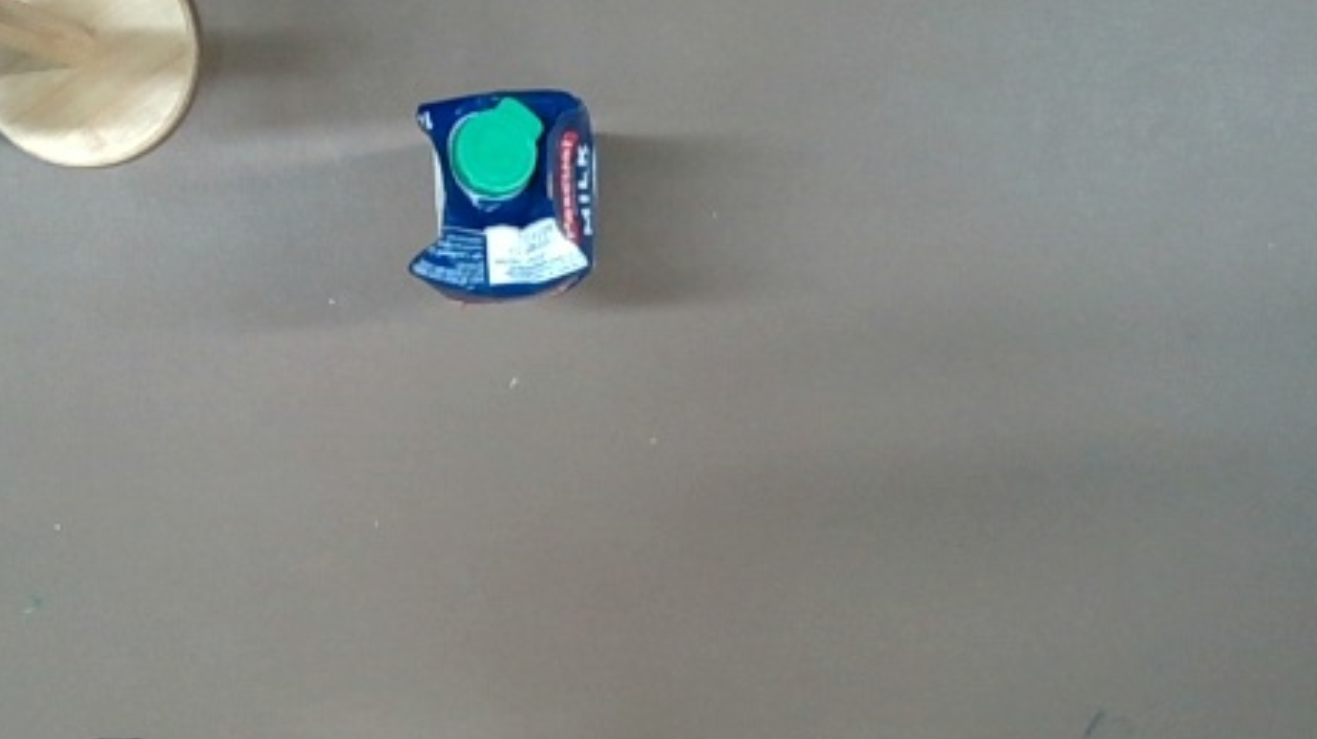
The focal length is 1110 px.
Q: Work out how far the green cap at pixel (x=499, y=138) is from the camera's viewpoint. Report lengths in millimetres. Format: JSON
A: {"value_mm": 408}
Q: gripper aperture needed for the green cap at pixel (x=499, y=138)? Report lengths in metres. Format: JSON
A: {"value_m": 0.038}
